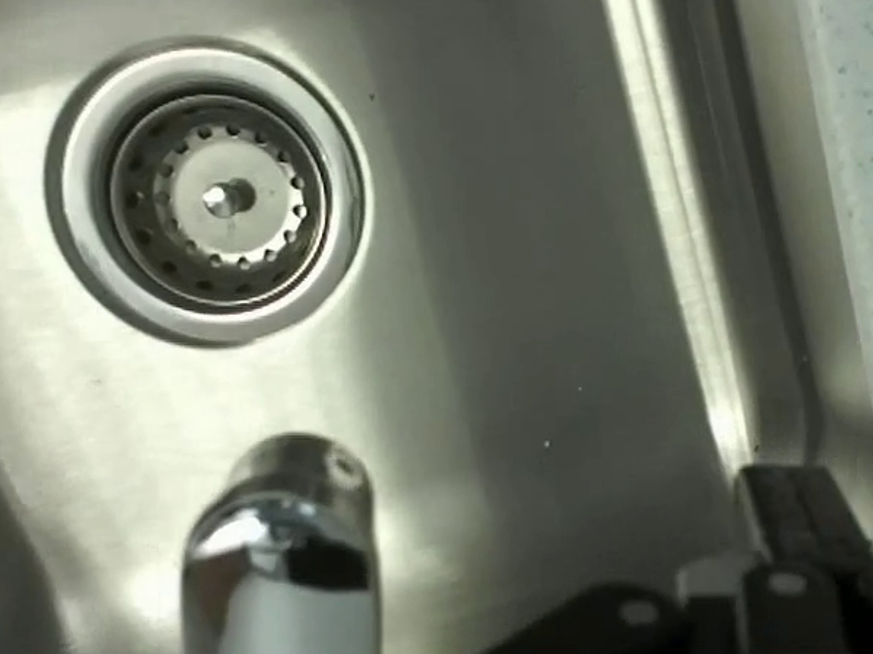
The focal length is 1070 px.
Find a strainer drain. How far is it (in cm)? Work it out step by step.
Position in the image: (206, 168)
Opposite edges: (54, 193), (359, 193)
Apparent size = 359 - 54 = 305 px
True size: about 11.4 cm
Distance = focal length * true size / apparent size = 1070 * 11.4 / 305 = 40.0 cm
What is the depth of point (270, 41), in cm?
40.6
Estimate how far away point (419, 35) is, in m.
0.408
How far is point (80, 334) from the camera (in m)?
0.422
